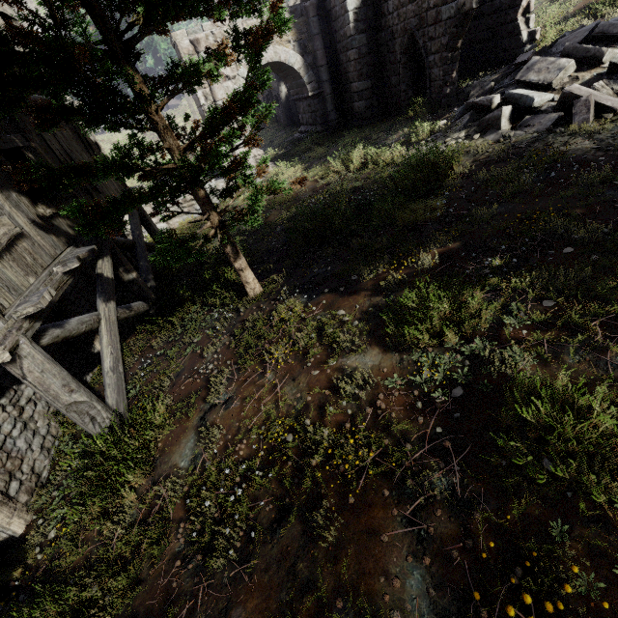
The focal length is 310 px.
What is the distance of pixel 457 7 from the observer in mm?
9703

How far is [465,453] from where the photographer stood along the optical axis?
123 inches

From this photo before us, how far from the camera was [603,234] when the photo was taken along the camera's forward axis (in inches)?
172

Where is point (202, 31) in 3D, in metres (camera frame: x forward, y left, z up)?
(13.82, 4.77, 12.42)

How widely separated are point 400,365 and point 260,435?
7.13ft

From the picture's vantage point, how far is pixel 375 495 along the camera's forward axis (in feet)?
10.5

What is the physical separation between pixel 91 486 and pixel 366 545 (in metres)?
4.39

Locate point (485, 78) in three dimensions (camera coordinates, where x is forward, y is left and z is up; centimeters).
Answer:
(1148, -655, 855)

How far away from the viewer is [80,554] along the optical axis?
4.40 m

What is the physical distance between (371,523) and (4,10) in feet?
44.3

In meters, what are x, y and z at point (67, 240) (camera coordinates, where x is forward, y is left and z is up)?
(6.31, 4.94, 1.39)

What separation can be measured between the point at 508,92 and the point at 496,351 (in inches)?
334

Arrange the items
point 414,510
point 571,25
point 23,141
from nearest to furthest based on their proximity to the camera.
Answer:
point 414,510
point 23,141
point 571,25

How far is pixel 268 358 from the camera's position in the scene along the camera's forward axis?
542 cm

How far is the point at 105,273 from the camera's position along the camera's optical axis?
7180 mm

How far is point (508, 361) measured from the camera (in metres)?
3.50

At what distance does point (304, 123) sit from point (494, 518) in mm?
20861

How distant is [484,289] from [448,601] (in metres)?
3.70

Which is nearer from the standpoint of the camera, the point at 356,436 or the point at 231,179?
the point at 356,436

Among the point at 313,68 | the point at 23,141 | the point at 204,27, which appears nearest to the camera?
the point at 23,141

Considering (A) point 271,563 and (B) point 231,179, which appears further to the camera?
(B) point 231,179

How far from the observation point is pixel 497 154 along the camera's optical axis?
730cm

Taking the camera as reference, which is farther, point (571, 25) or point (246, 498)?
point (571, 25)
